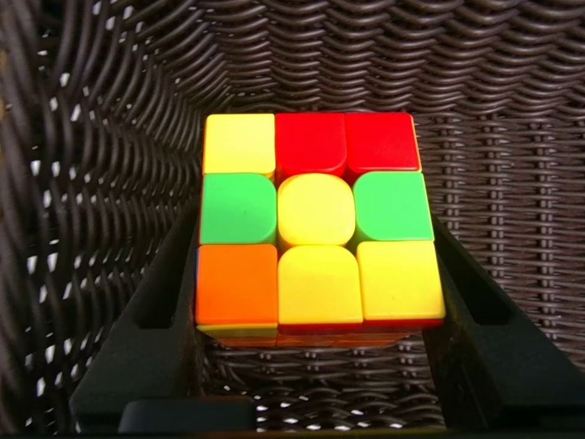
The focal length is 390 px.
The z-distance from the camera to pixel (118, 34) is 4.2 inches.
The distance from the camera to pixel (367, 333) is 4.0 inches.
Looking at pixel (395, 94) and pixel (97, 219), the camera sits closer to pixel (97, 219).
